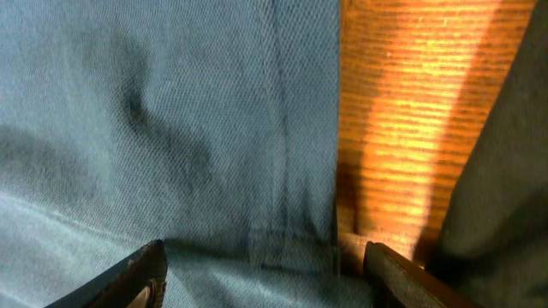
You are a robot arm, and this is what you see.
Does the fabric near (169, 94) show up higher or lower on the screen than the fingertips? higher
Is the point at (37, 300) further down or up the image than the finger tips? down
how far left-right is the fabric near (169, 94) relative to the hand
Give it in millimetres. left 37
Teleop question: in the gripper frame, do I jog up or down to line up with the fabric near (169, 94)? up
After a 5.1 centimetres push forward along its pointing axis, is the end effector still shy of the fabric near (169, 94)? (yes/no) no
